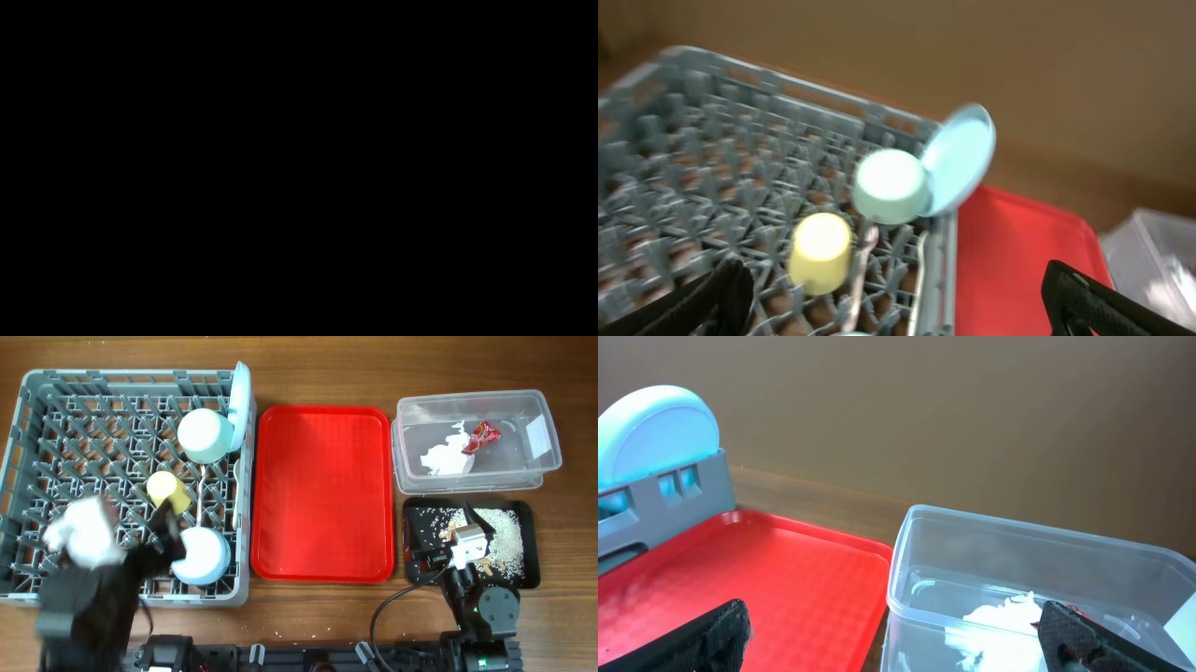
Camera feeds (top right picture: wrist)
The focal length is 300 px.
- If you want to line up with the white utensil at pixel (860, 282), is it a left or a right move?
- Left
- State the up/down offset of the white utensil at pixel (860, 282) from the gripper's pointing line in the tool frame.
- 22.4cm down
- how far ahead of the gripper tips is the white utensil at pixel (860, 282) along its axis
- ~20.9cm
